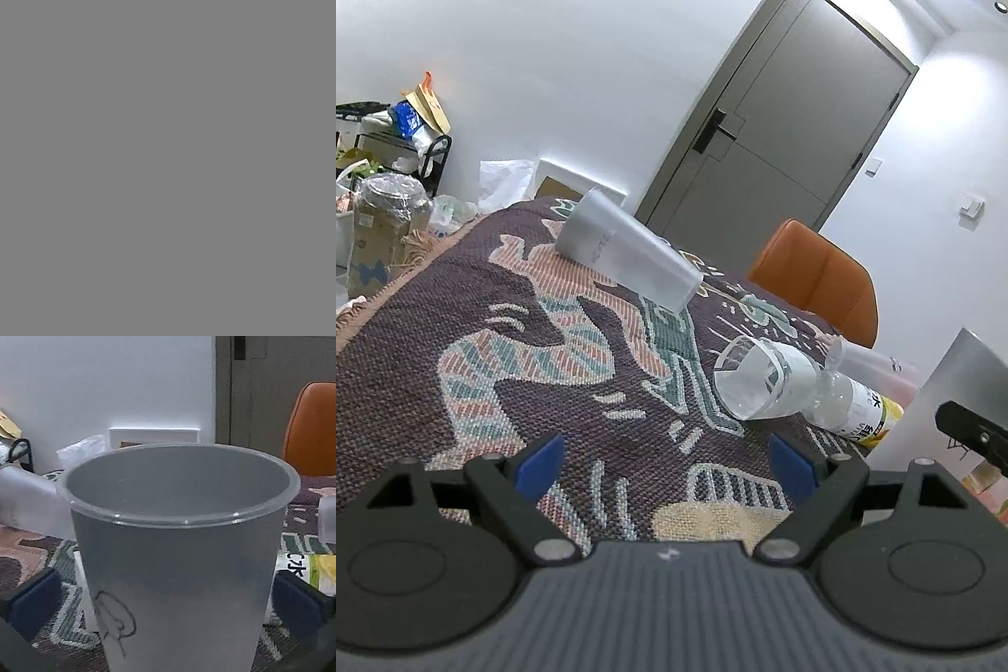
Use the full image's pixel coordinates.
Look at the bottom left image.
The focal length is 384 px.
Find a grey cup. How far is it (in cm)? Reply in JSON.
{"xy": [179, 553], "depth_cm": 10.2}
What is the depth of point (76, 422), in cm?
195.9
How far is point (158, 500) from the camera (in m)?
0.150
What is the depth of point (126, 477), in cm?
14.4
